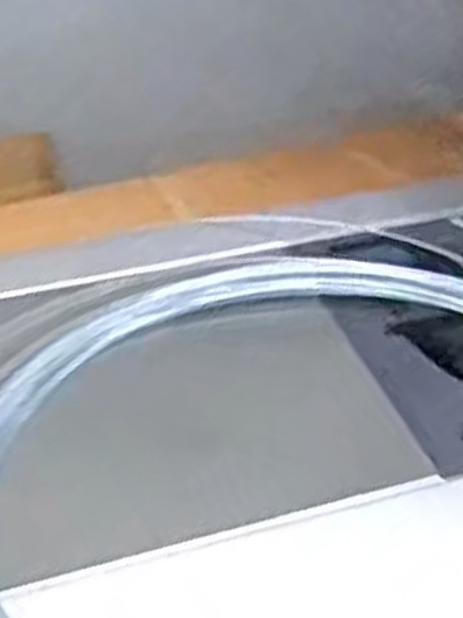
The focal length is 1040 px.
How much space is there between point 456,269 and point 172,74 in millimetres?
957

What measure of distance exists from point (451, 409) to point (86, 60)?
3.607ft

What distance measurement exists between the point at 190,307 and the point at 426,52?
1059mm

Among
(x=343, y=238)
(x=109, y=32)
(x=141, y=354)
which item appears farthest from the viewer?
(x=109, y=32)

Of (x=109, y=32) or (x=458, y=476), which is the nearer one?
(x=458, y=476)

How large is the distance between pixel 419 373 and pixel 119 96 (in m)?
1.05

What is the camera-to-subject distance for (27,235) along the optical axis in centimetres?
151.1

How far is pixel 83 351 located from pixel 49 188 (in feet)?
3.04

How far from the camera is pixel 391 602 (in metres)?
0.57

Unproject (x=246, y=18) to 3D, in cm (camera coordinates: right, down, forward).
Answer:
(2.4, -44.5, 160.0)

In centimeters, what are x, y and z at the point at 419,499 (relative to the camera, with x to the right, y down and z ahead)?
(10.9, 11.1, 59.8)

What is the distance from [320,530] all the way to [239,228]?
345 mm

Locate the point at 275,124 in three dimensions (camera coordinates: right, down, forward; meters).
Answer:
(0.071, -0.298, 1.685)

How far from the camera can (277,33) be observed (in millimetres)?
1639

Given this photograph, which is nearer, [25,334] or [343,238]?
[25,334]

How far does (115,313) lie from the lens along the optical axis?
0.75 metres

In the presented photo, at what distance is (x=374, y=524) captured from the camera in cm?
59.1

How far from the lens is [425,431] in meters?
0.64

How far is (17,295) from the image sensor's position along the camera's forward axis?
0.79 metres

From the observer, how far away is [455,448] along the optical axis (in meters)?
0.62

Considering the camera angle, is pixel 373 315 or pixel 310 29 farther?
pixel 310 29

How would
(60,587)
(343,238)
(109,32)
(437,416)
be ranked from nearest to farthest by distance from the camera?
(60,587) → (437,416) → (343,238) → (109,32)

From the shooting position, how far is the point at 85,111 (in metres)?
1.63
